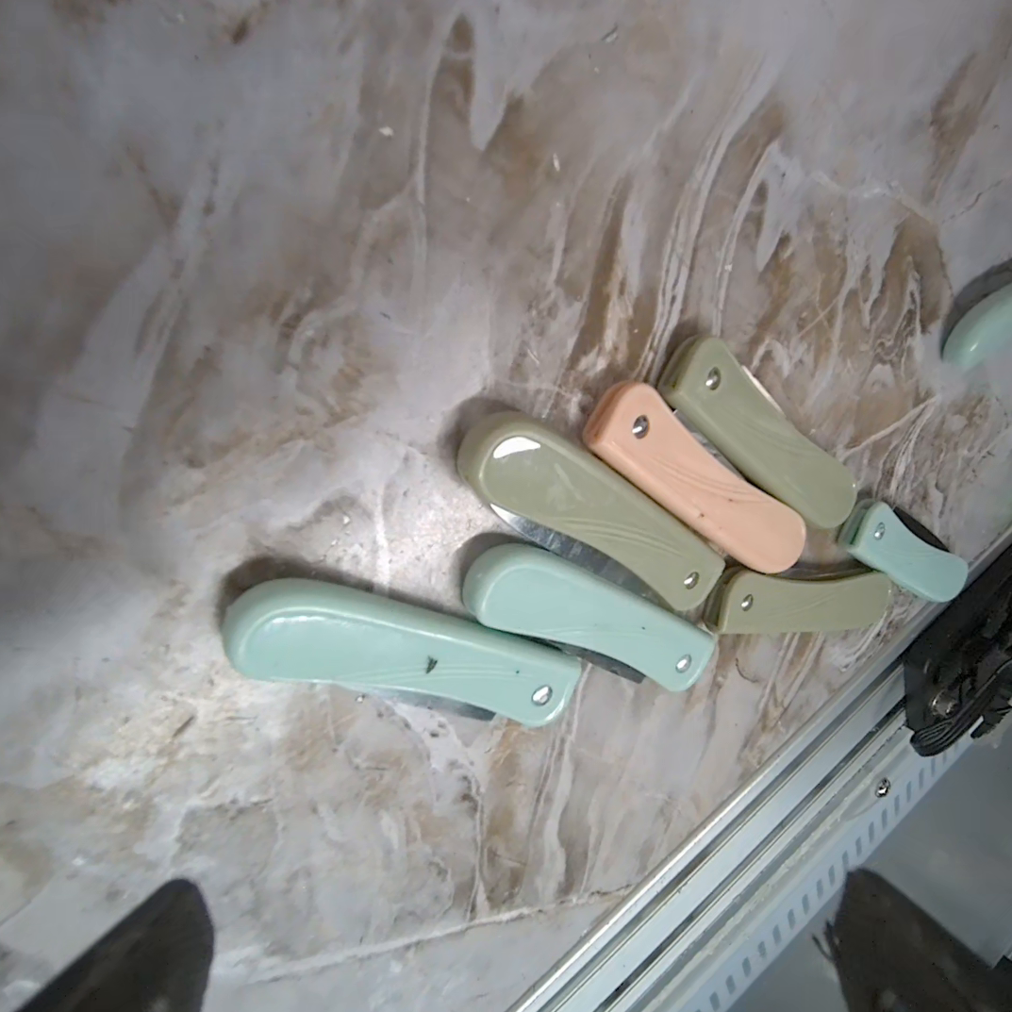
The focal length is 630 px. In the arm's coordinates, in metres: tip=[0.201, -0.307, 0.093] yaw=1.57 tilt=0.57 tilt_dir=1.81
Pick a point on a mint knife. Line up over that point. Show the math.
Mint knife: at (303, 628)
Spot straight below the gripper: (368, 685)
Gap right in the picture: about -0.013 m
Gap up in the picture: about 0.018 m
Picture right, in the arm's axes = (cos(yaw), sin(yaw)) = (cos(1.57), sin(1.57)) = (0.001, 1.000)
Picture up, in the arm's axes = (-sin(yaw), cos(yaw)) = (-1.000, 0.001)
Move = gap right * picture right + gap up * picture up = -0.013 * (0.001, 1.000) + 0.018 * (-1.000, 0.001) = (-0.018, -0.013) m
Goal = tip + move = (0.201, -0.307) + (-0.018, -0.013) = (0.183, -0.320) m
Length of the move = sqrt((-0.018)^2 + (-0.013)^2) = 0.022 m
Lined up already (within 0.02 m)? 0.022 >= 0.02, so no
